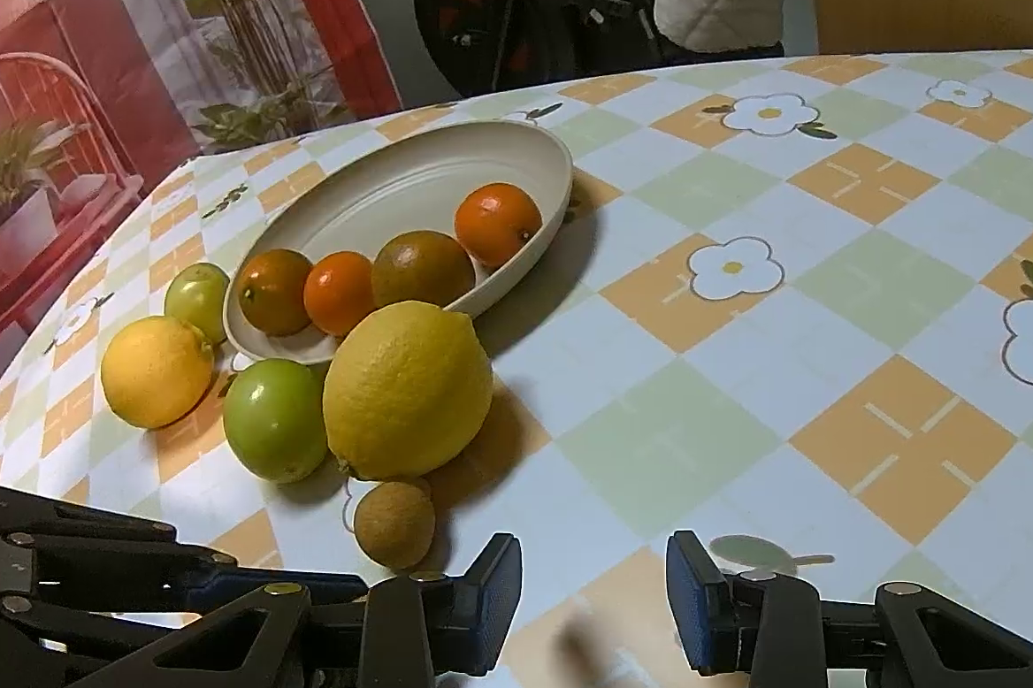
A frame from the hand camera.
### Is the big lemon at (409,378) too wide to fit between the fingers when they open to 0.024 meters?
yes

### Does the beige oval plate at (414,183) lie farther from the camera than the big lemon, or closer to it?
farther

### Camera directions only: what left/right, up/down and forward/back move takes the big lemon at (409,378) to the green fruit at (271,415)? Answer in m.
0.064 meters to the left; 0.013 meters down; 0.025 meters forward

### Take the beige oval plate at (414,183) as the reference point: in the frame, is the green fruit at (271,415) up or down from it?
down

